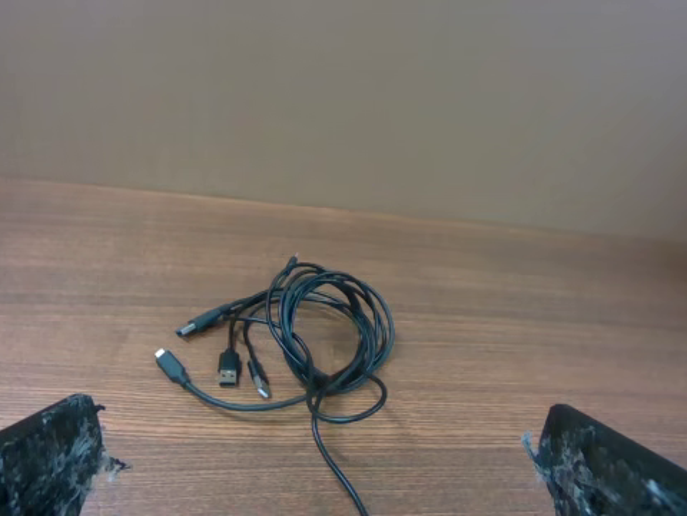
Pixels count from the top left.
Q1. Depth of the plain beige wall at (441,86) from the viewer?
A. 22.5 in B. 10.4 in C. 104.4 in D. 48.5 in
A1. A.

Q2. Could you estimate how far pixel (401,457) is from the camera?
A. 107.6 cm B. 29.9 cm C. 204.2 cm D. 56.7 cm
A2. B.

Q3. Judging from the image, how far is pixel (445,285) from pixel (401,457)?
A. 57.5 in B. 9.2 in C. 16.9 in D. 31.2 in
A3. B.

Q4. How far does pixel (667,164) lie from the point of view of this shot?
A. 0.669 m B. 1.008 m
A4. A.

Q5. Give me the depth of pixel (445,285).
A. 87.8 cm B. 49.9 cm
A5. B.

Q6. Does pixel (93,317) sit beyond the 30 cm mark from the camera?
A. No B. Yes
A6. B.

